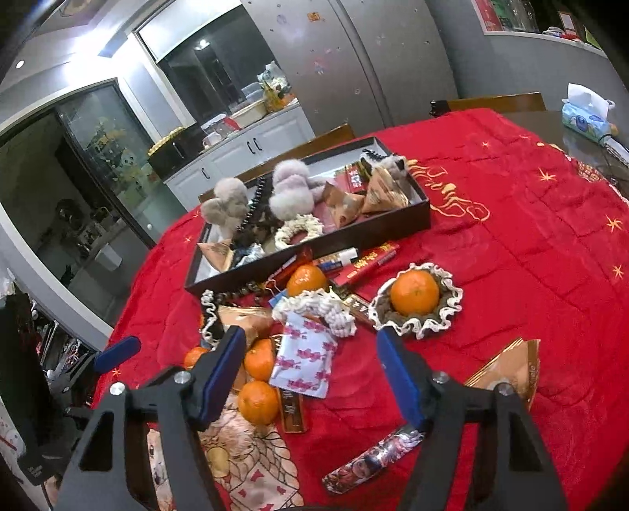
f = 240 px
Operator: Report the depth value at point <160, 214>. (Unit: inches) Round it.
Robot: Roughly 72 in
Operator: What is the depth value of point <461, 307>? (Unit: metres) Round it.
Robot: Roughly 0.15 m
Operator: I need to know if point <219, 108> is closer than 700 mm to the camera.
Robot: Nope
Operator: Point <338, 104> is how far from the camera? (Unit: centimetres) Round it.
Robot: Roughly 106 cm
